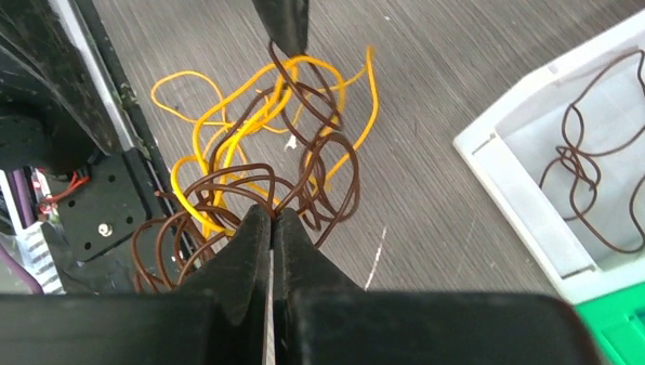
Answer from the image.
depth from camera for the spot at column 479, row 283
12.8 inches
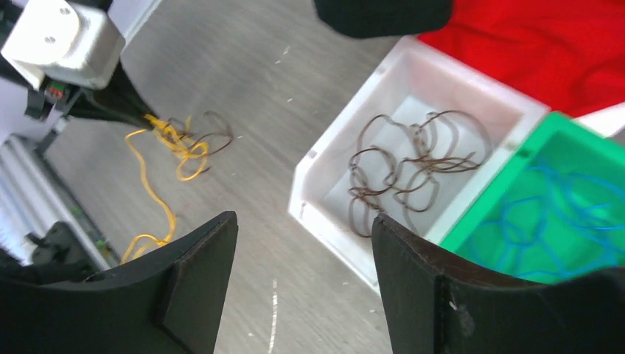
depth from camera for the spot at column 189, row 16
17.8 inches
